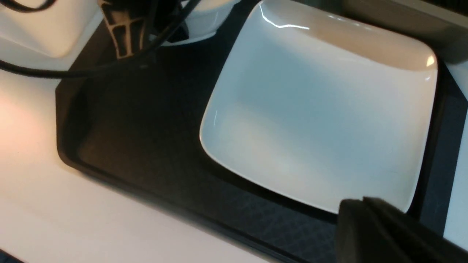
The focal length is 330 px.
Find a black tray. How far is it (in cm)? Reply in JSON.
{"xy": [130, 111], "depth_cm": 39.7}
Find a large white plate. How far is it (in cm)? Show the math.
Location: (317, 116)
Opposite edges: (219, 78), (425, 141)
Size in the image = sqrt((425 - 219)**2 + (141 - 78)**2) = 215 px
Actual size ~ 24.9 cm
Depth = focal length * actual size / size in the image = 330 * 24.9 / 215 = 38.2 cm
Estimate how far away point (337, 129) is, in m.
0.386
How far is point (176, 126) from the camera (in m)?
0.390
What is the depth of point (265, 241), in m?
0.344
